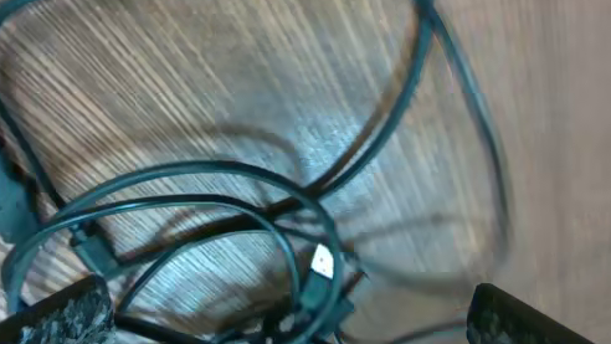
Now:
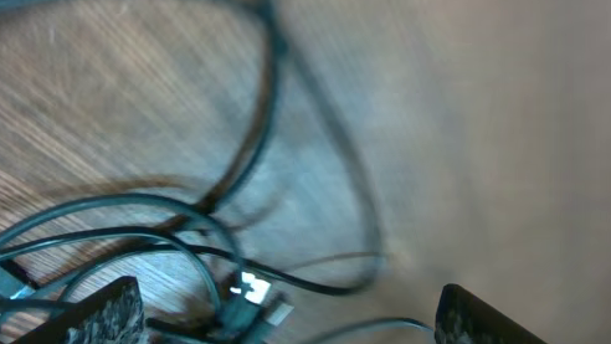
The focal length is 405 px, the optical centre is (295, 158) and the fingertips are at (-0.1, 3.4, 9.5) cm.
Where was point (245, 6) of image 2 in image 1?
out of view
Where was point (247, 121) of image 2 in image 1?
[373, 103]
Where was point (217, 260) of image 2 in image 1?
[308, 249]
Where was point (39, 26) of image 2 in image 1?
out of view
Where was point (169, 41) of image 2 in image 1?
[315, 5]
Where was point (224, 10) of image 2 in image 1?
out of view
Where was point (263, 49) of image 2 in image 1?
[411, 21]
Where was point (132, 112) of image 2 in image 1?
[260, 78]
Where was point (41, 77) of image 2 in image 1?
[183, 33]
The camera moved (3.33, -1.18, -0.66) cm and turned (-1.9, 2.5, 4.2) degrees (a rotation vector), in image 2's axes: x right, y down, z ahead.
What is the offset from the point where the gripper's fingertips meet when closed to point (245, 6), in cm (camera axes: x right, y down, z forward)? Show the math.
Same point in image 1: out of view, so can't triangulate
Estimated depth ≈ 11.4 cm
Right of the camera = (x − centre x) × depth ÷ focal length = (245 − 295) × 11.4 ÷ 405 = -1.4 cm
Down from the camera = (y − centre y) × depth ÷ focal length = (6 − 158) × 11.4 ÷ 405 = -4.3 cm
Offset = (right, down, depth) − fingertips = (-1.4, -4.3, 11.4) − (-0.1, 3.4, 9.5) = (-1.3, -7.7, 1.9) cm
Is that point where the fingertips would close? no
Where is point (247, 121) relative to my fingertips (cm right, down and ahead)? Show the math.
Same point in image 1: (373, 103)
Lens distortion: small
With the camera's turn undone = (373, 103) rotated by (1.9, -2.5, -4.2) degrees = (350, 85)
Disparity in x = 350 − 247 = 103 px
Pixels from centre = 350 − 295 = 55 px
Depth = (focal length × move right − pixels from centre × move ahead) ÷ disparity = (405 × 3.33 − 55 × (-0.66)) ÷ 103 = (1348.65 − (-36.3)) ÷ 103 = 1384.95 ÷ 103 = 13.4 cm
Right of the camera = (x − centre x) × depth ÷ focal length = (247 − 295) × 13.4 ÷ 405 = -1.6 cm
Down from the camera = (y − centre y) × depth ÷ focal length = (121 − 158) × 13.4 ÷ 405 = -1.2 cm
Offset = (right, down, depth) − fingertips = (-1.6, -1.2, 13.4) − (-0.1, 3.4, 9.5) = (-1.5, -4.6, 3.9) cm
Is that point where the fingertips would close? no
